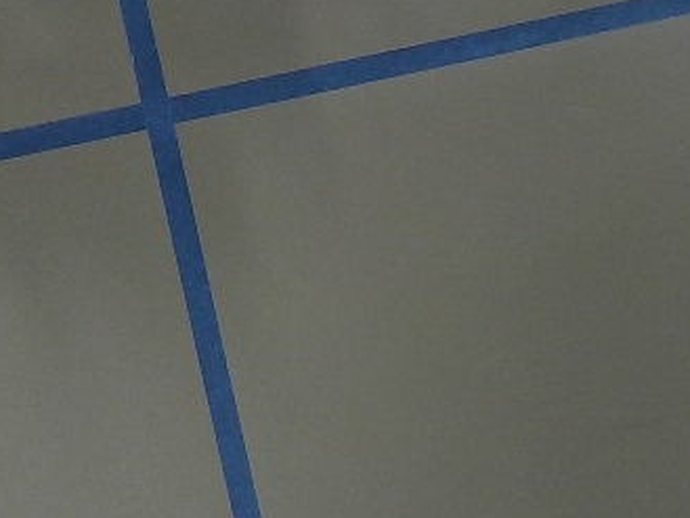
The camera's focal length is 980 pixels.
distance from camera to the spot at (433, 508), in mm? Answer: 376
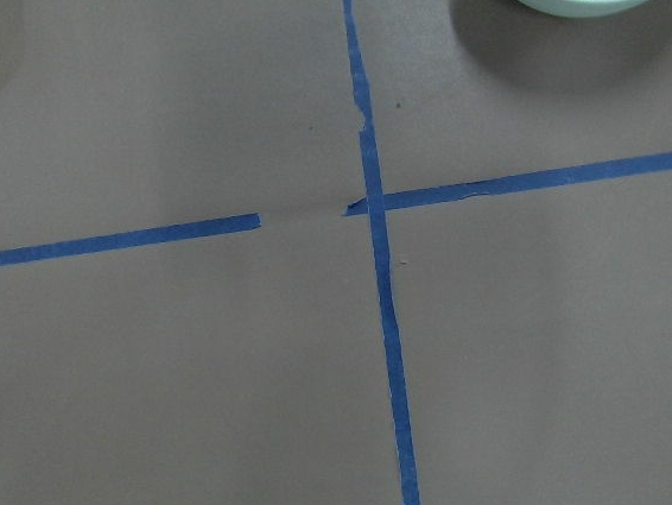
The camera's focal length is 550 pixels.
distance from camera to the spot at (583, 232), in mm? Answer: 313
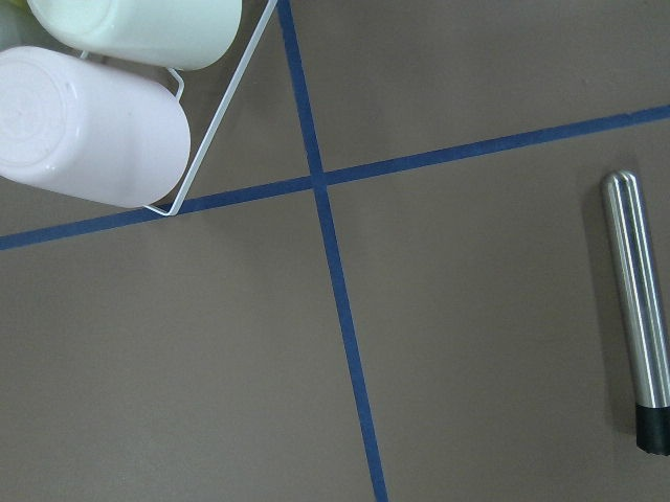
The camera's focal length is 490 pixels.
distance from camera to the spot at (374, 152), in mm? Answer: 364
